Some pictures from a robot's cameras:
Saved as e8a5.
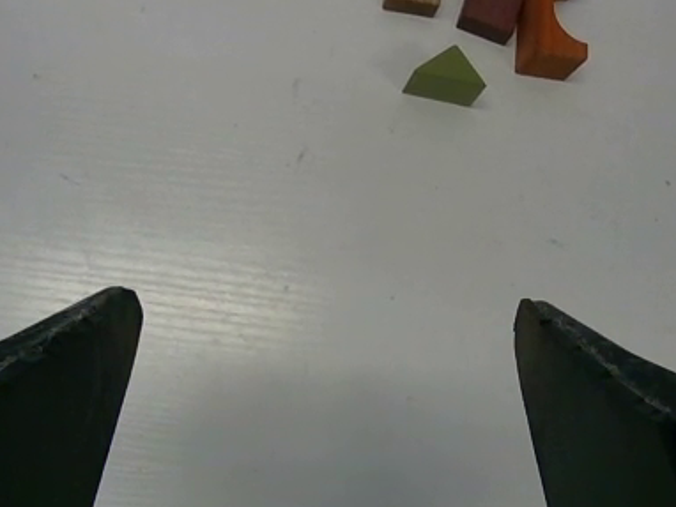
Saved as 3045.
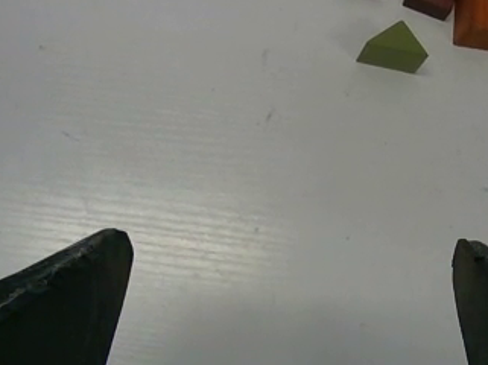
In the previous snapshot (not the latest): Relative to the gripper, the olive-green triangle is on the right.
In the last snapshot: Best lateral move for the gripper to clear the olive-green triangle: left.
